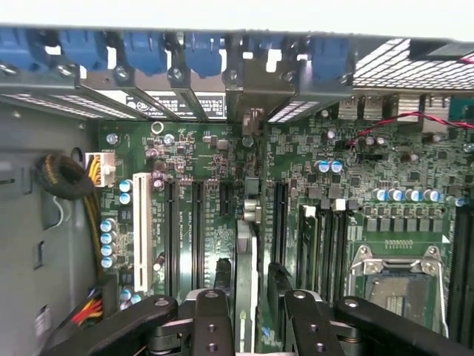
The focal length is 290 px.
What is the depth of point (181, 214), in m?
0.220
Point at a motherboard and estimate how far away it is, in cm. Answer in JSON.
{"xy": [209, 200], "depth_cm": 22.0}
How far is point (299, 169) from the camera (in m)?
0.220
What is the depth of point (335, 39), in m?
0.091
